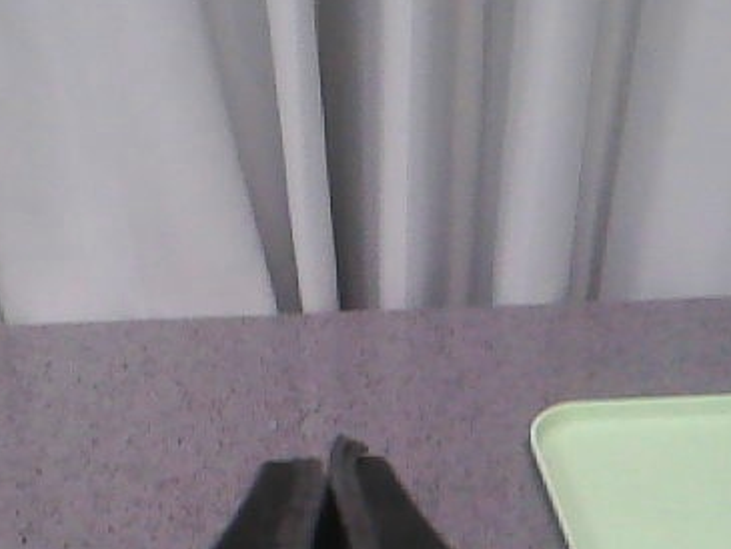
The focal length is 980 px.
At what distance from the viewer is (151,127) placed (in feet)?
2.04

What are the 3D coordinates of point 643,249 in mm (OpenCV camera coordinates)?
(198, -18, 714)

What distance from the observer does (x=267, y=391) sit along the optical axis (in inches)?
24.07

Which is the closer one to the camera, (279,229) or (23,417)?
(23,417)

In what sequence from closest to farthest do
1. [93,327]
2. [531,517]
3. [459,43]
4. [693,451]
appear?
[531,517] < [693,451] < [459,43] < [93,327]

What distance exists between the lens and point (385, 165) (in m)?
0.66

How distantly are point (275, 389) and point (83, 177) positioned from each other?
18.9cm

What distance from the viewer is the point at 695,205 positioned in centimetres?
69.0

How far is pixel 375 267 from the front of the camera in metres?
0.70

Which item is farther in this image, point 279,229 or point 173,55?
point 279,229

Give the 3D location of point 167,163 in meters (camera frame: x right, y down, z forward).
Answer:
(-0.129, -0.072, 0.637)

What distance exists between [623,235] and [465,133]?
0.14 m

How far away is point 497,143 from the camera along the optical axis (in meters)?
0.67

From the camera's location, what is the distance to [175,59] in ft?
1.98

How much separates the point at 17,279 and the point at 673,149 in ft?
1.50

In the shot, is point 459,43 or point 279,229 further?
point 279,229

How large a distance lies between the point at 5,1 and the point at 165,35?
0.10 m

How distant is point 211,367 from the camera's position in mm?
636

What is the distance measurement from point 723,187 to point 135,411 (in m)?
0.42

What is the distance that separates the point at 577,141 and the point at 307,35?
19.6 cm

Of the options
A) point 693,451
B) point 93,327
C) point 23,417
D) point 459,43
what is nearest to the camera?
point 693,451

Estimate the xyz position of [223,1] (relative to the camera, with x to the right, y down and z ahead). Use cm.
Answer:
(-8.8, -16.8, 60.5)

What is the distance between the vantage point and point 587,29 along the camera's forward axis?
621mm
